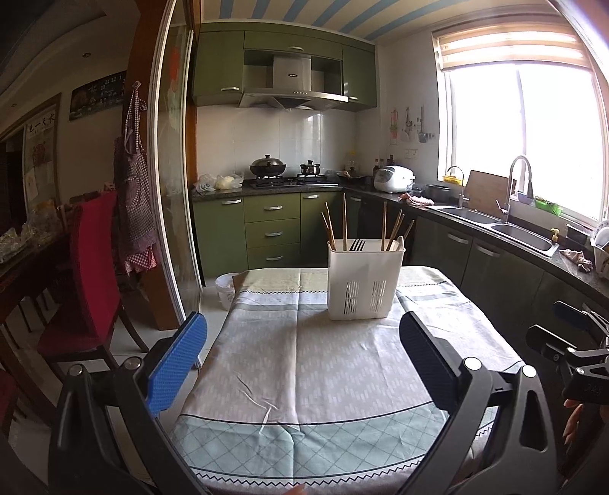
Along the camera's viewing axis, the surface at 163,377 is 7 centimetres out.
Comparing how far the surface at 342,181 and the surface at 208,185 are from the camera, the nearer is the surface at 208,185.
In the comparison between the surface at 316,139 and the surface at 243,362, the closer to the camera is the surface at 243,362.
